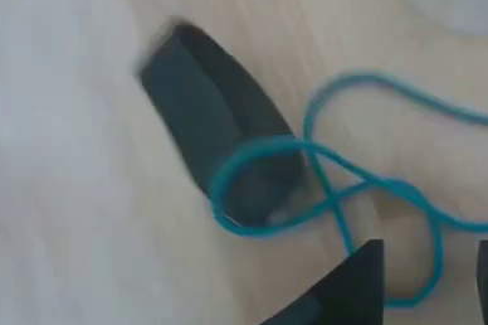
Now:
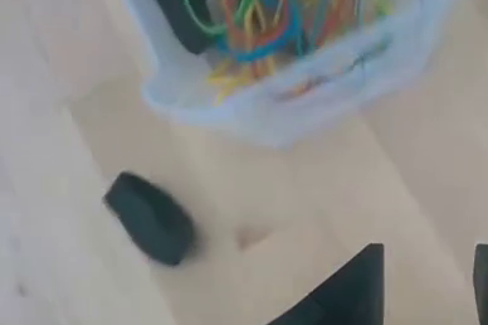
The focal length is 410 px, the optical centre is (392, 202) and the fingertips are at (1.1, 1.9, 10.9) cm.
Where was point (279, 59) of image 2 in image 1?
out of view
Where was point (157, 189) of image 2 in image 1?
[237, 63]
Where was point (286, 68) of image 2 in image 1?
out of view
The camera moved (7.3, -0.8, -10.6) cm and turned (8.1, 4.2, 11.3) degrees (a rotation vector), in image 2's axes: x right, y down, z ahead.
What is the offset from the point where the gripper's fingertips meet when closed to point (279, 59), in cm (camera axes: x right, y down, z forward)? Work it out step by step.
In image 1: out of view, so can't triangulate
Depth ≈ 21.3 cm
Right of the camera = (x − centre x) × depth ÷ focal length = (279 − 392) × 21.3 ÷ 410 = -5.9 cm
Down from the camera = (y − centre y) × depth ÷ focal length = (59 − 202) × 21.3 ÷ 410 = -7.4 cm
From the fingertips = (right, down, depth) − fingertips = (-5.9, -7.4, 21.3) − (1.1, 1.9, 10.9) = (-7.0, -9.3, 10.4) cm
Would the fingertips close on that exact spot? no
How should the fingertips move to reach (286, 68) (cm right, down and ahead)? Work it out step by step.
In image 1: out of view, so can't triangulate
Depth ≈ 21.6 cm
Right of the camera = (x − centre x) × depth ÷ focal length = (286 − 392) × 21.6 ÷ 410 = -5.6 cm
Down from the camera = (y − centre y) × depth ÷ focal length = (68 − 202) × 21.6 ÷ 410 = -7.1 cm
From the fingertips = (right, down, depth) − fingertips = (-5.6, -7.1, 21.6) − (1.1, 1.9, 10.9) = (-6.7, -9.0, 10.7) cm
Would the fingertips close on that exact spot? no
